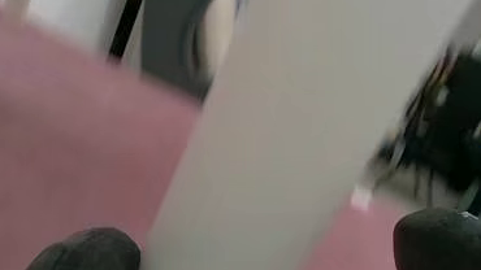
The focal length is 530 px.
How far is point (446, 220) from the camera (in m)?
0.09
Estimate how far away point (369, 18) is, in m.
0.08
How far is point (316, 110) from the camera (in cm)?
8.3
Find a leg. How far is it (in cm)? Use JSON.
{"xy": [307, 133], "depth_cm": 8.3}
